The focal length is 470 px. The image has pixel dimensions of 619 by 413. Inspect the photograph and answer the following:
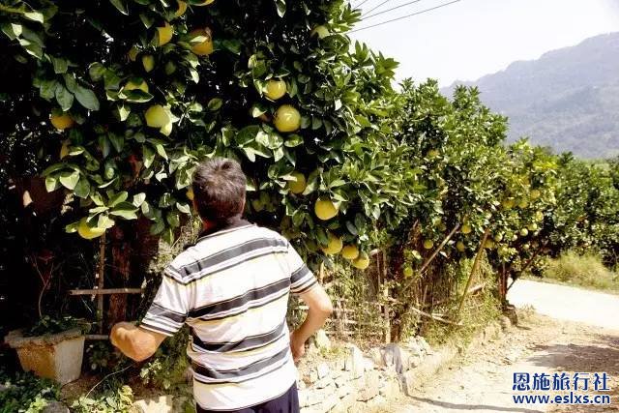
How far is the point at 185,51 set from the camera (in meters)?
2.12

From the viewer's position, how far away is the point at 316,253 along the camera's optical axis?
3053mm

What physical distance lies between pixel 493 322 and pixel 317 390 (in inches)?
231

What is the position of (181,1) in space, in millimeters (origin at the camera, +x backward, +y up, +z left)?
(-2053, 888, 555)

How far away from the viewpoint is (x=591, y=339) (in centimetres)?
948

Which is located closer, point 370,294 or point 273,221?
point 273,221

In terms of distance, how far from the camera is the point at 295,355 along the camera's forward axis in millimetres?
2148

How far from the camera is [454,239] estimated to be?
6.91m

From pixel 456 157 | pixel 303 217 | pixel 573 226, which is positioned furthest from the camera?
pixel 573 226

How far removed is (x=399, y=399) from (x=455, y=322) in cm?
231

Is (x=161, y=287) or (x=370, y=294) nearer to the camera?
(x=161, y=287)

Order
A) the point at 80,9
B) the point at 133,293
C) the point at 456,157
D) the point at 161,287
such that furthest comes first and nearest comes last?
1. the point at 456,157
2. the point at 133,293
3. the point at 80,9
4. the point at 161,287

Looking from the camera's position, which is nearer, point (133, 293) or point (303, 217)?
point (303, 217)

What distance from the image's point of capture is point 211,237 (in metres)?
1.71

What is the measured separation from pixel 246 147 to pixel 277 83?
38cm

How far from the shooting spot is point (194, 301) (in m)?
1.64

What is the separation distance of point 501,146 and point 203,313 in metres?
6.25

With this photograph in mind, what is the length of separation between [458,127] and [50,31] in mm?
4733

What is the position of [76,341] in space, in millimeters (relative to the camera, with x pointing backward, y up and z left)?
(-2963, -847, 1455)

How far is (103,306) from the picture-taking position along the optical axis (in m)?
3.30

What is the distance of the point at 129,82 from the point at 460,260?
22.3ft

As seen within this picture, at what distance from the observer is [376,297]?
5691mm

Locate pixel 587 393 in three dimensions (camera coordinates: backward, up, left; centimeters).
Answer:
(-562, -221, -330)
